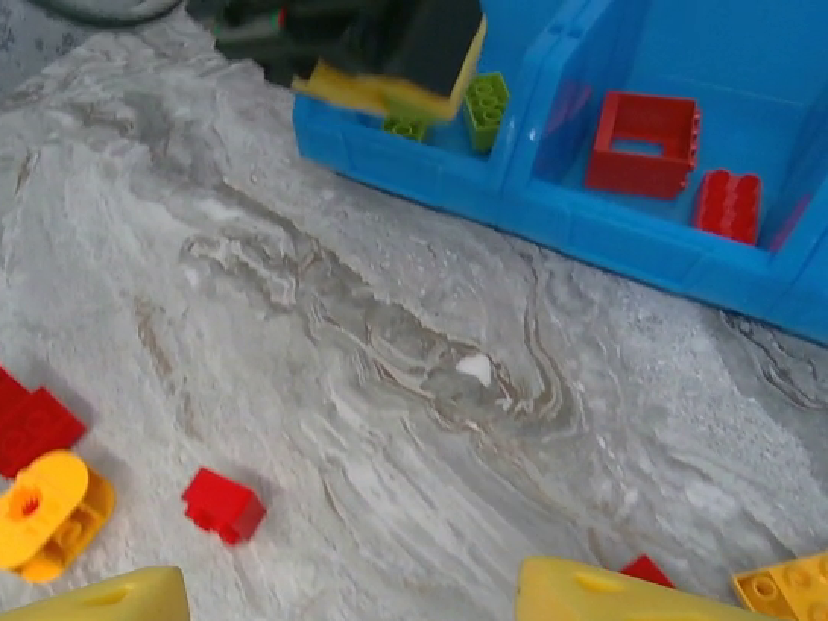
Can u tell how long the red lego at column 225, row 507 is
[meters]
0.040 m

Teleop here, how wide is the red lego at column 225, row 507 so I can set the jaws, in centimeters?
2.7 cm

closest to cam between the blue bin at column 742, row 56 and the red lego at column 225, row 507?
the red lego

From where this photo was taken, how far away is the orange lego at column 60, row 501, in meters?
0.293 m

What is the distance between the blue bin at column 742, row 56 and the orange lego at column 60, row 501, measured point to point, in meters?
0.527 m

